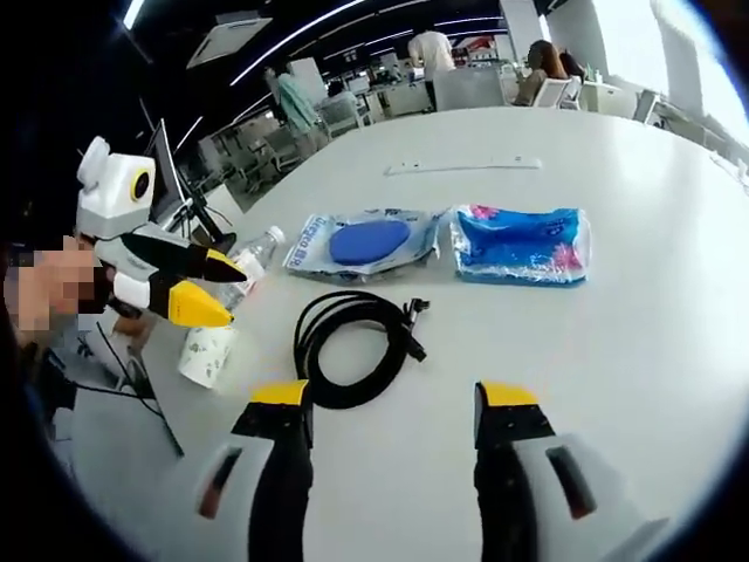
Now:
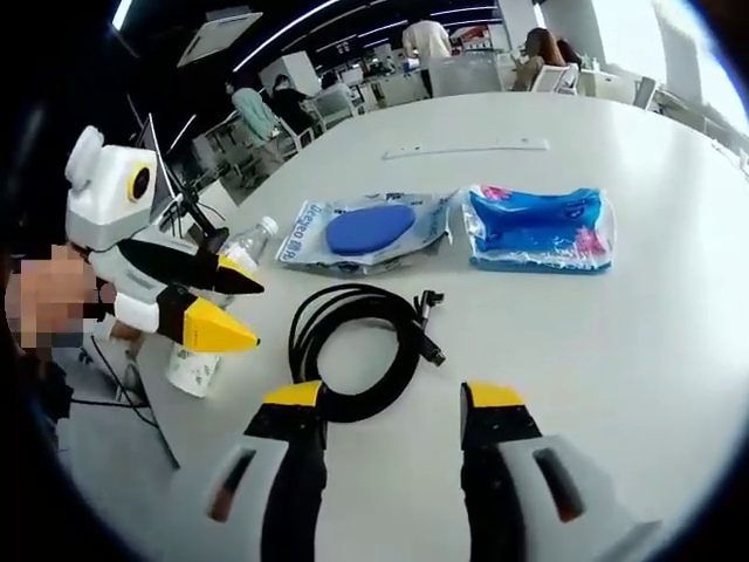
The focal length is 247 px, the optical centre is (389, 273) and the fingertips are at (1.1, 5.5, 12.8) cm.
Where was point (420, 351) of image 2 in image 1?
[407, 350]
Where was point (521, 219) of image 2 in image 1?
[504, 236]
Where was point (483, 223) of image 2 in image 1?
[469, 239]
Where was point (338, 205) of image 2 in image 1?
[341, 218]
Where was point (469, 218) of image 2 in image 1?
[456, 235]
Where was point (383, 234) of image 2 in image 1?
[380, 247]
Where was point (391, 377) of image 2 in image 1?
[381, 371]
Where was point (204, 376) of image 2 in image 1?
[214, 369]
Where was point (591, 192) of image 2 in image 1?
[570, 212]
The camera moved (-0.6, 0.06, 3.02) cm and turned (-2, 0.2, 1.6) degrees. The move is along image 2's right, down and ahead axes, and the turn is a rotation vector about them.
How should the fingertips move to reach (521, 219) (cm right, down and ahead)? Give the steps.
Same point in image 1: (504, 236)
Lens distortion: too large to triangulate
Depth by eye ≈ 19.0 cm
Right of the camera ≈ 11.5 cm
Down from the camera ≈ -4.7 cm
Offset = (right, down, depth) − fingertips = (11.5, -4.7, 19.0) − (1.1, 5.5, 12.8) = (10.4, -10.2, 6.2) cm
Is that point where the fingertips would close? no
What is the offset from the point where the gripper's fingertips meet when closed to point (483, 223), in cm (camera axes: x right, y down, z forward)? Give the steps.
Same point in image 1: (469, 239)
Lens distortion: too large to triangulate
Depth by eye ≈ 20.5 cm
Right of the camera ≈ 8.4 cm
Down from the camera ≈ -4.5 cm
Offset = (right, down, depth) − fingertips = (8.4, -4.5, 20.5) − (1.1, 5.5, 12.8) = (7.3, -10.0, 7.7) cm
Is that point where the fingertips would close? no
